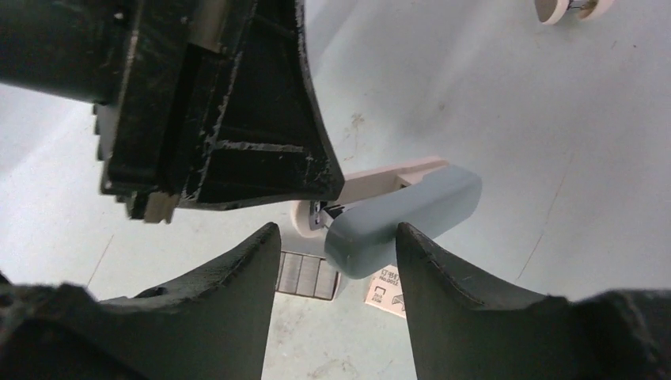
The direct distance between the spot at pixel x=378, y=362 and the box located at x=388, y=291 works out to 52 millimetres.
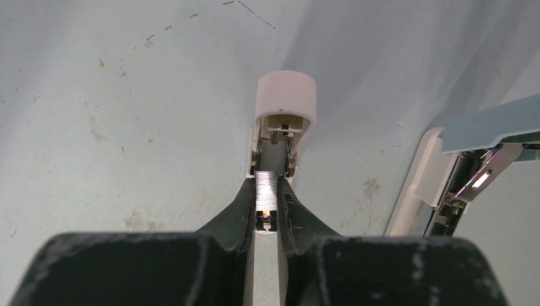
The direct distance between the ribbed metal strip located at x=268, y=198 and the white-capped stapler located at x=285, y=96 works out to 61 millimetres.
